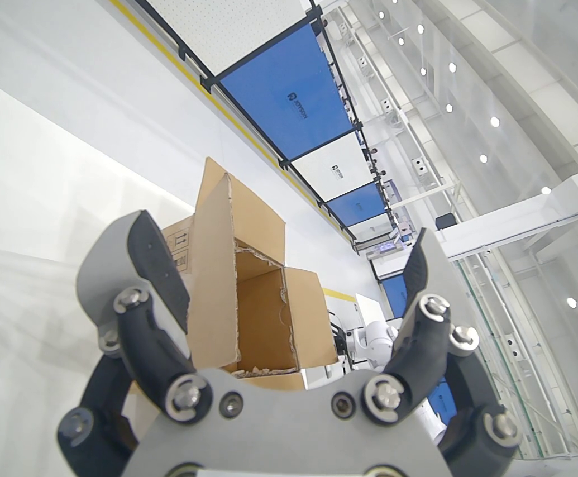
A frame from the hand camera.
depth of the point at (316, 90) Roughly 260.3 cm.
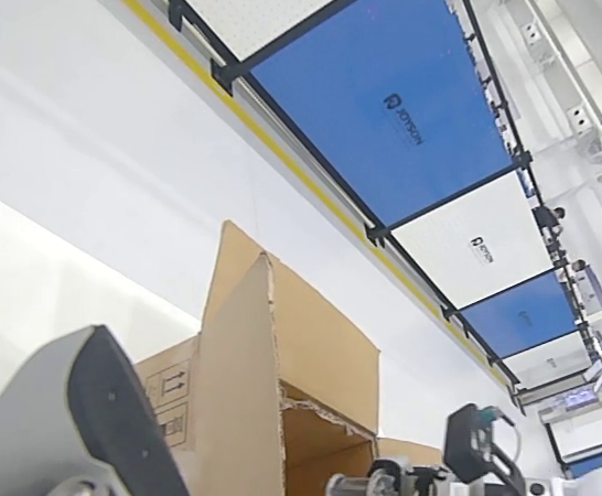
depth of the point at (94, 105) Roughly 181.2 cm.
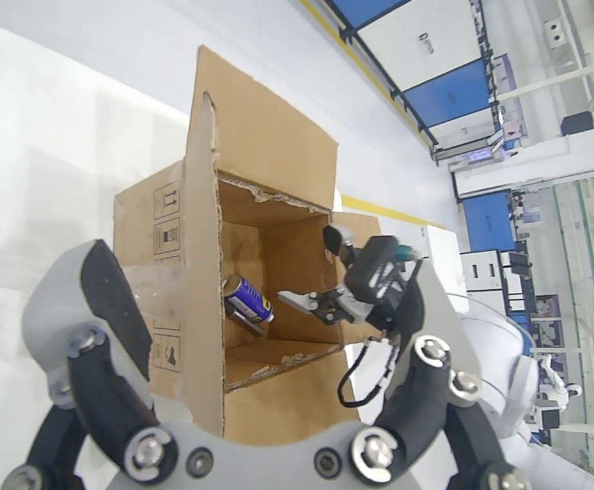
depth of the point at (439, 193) Roughly 543.5 cm.
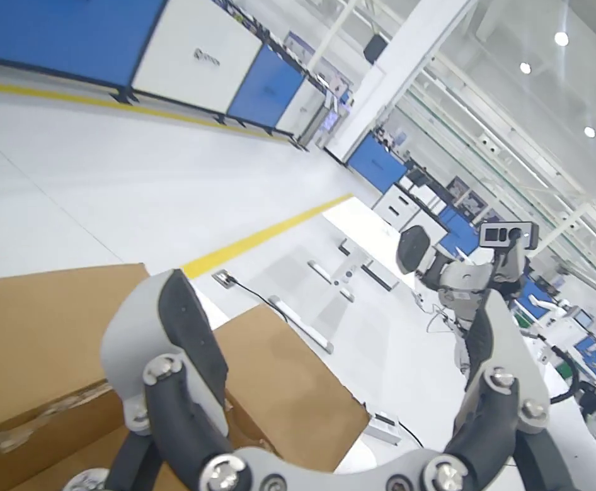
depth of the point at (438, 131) Roughly 683.9 cm.
